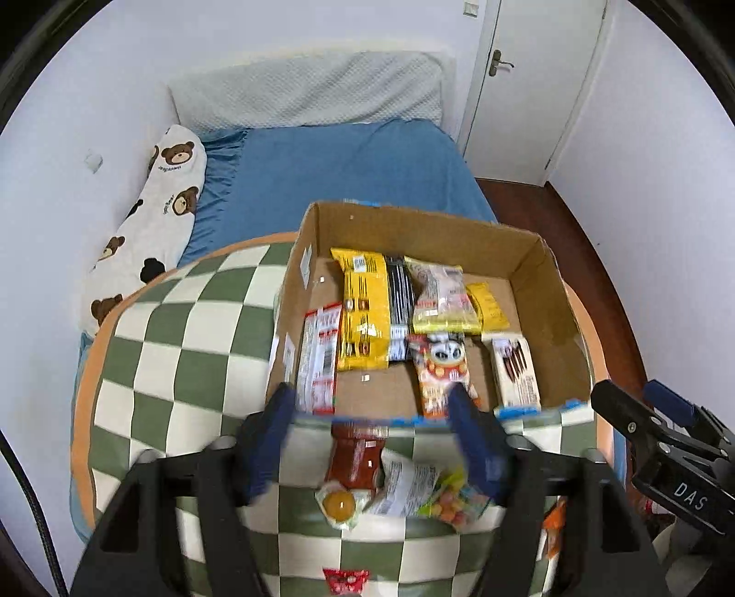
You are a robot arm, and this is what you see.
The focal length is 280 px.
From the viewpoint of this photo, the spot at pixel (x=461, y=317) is 33 cm away.
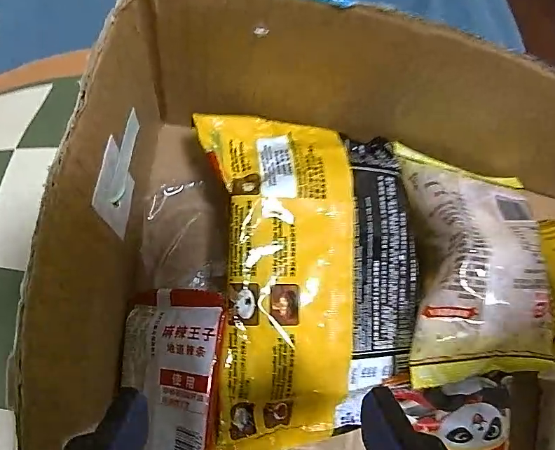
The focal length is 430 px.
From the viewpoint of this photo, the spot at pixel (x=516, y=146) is 22 cm away.
